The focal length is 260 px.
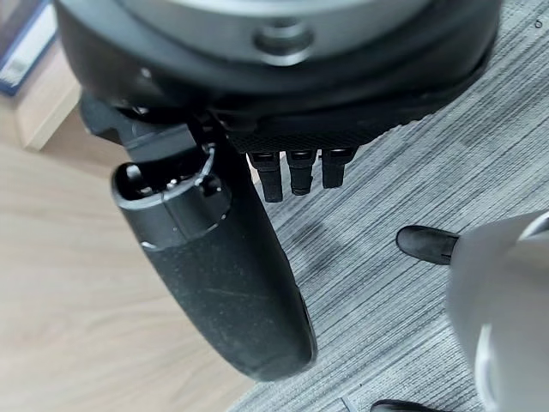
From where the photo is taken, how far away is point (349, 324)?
582 millimetres

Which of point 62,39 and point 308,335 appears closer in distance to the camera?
point 62,39

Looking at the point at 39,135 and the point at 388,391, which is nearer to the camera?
the point at 39,135

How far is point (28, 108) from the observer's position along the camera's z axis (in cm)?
37.4

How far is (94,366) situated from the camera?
1.026 ft

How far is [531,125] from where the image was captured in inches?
20.39

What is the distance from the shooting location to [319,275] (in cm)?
62.5

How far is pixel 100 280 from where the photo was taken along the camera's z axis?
0.360 metres

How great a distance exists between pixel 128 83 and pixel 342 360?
656mm

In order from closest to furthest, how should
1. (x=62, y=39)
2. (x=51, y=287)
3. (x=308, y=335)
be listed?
(x=62, y=39) → (x=308, y=335) → (x=51, y=287)

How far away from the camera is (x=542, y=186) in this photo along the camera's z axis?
19.48 inches

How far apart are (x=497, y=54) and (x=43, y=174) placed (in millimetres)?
881

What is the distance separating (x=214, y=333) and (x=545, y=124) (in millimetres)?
740

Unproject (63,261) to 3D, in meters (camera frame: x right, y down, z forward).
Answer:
(-0.261, 0.059, 0.329)

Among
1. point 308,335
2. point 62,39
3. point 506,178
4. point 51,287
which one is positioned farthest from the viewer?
point 506,178

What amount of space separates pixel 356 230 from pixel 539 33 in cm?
56.8

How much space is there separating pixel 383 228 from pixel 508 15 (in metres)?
0.548

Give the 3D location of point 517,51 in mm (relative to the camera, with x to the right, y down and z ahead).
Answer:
(529, -349, 548)

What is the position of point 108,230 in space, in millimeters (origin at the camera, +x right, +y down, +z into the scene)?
(-249, 25, 401)

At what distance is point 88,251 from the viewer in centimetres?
36.1

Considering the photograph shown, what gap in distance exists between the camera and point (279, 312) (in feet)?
0.234

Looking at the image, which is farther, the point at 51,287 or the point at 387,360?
the point at 387,360

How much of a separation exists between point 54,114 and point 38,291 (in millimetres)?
233
